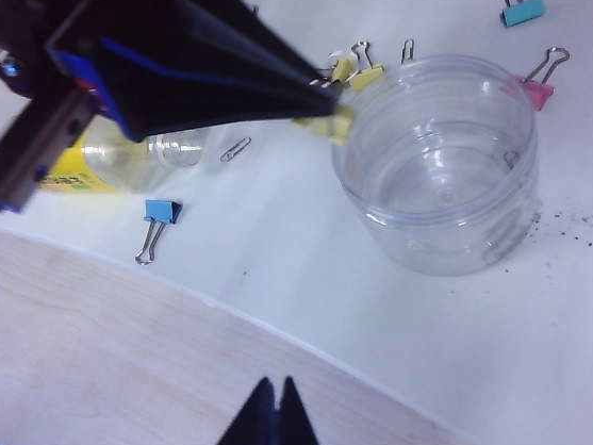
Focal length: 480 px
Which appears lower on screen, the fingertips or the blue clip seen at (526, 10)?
The fingertips are lower in the picture.

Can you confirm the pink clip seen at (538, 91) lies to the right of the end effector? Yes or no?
Yes.

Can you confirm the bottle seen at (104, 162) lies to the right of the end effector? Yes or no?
No.

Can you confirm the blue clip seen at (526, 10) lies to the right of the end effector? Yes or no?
Yes.

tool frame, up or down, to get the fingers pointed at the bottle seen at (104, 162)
Shift down.

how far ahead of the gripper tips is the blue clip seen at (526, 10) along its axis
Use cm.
About 28.2 centimeters, forward only.

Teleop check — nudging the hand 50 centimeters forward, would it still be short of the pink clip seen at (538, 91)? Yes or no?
No.

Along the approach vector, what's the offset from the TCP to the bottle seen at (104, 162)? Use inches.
9.6 inches from the fingertips.

